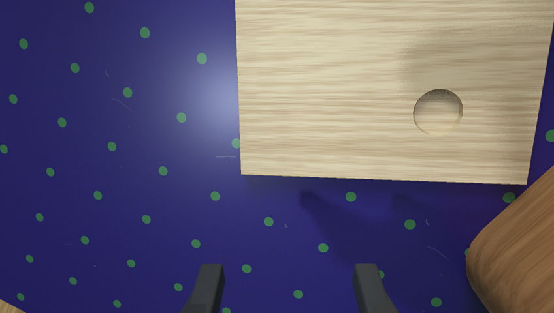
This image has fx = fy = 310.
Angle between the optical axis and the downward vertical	15 deg
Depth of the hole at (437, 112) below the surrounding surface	0.005 m
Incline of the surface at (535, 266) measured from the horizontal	90 deg
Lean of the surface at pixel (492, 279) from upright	0 deg
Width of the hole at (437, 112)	0.024 m
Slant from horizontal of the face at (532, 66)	0 deg
